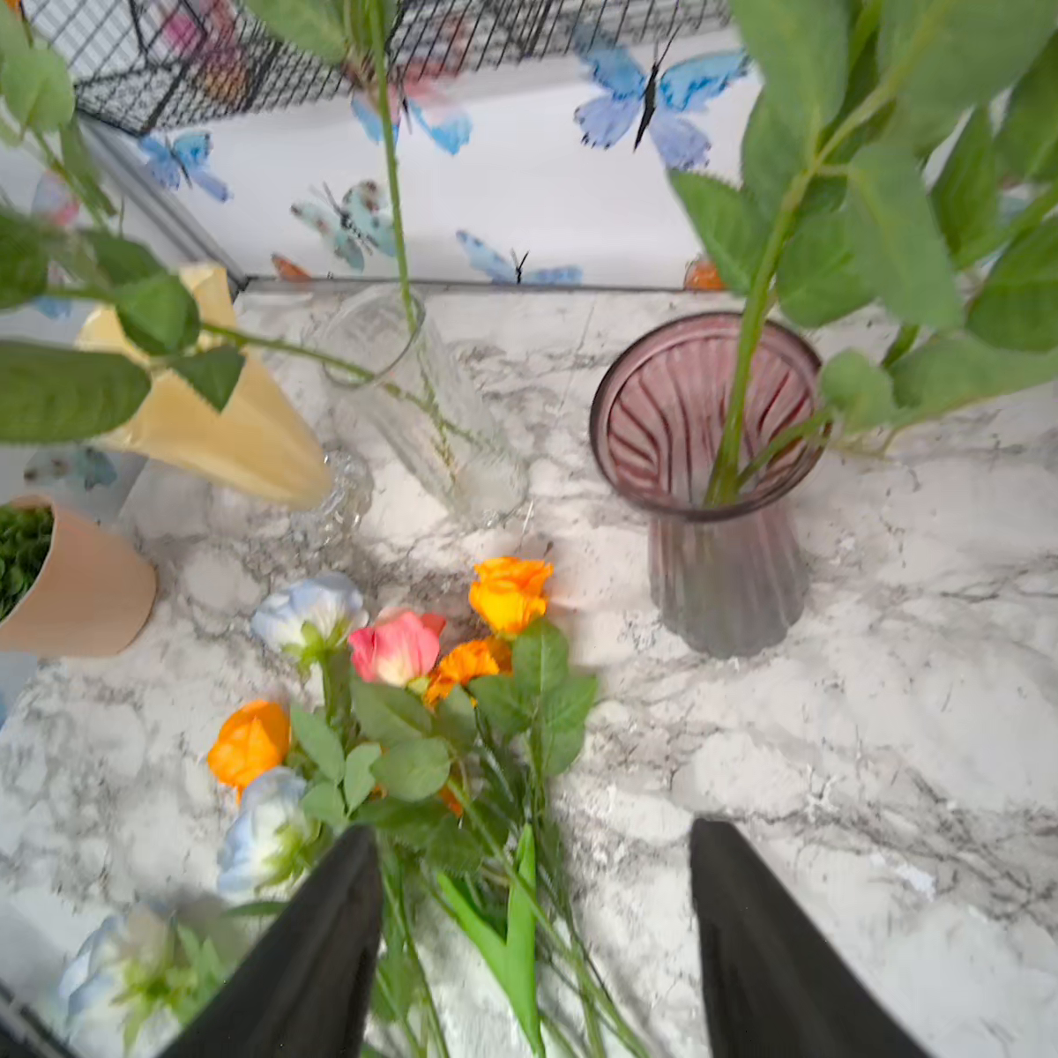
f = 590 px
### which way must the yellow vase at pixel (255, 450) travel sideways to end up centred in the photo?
Right

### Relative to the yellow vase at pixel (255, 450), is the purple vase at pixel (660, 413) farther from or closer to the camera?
Closer

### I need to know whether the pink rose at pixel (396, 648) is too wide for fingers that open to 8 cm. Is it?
No

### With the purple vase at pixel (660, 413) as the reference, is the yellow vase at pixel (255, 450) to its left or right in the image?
Left

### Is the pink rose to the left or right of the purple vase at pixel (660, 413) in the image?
Left

